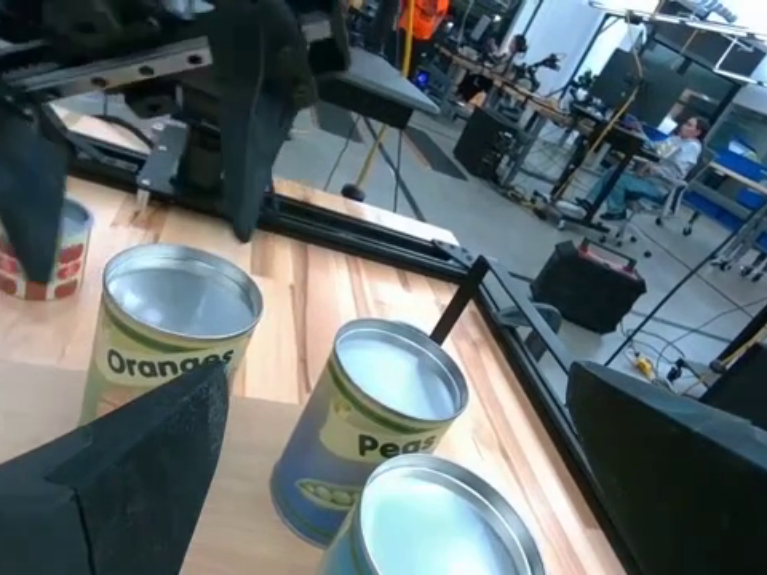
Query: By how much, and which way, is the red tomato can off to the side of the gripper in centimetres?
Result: 21.8 cm left, approximately.
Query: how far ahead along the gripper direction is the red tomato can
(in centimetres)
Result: 26.8 cm in the pointing direction.
